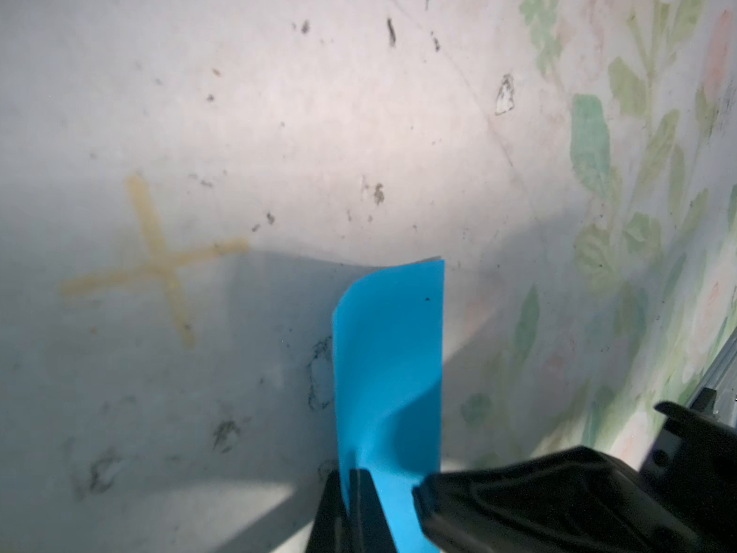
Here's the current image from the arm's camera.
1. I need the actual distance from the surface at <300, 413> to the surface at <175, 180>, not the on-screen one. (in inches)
~2.3 in
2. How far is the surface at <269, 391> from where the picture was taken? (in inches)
About 3.0 in from the camera.
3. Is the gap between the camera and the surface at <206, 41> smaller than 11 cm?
yes
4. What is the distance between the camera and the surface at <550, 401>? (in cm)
Approximately 16.8 cm.
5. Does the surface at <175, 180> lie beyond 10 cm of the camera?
no
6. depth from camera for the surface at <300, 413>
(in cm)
8.2 cm.
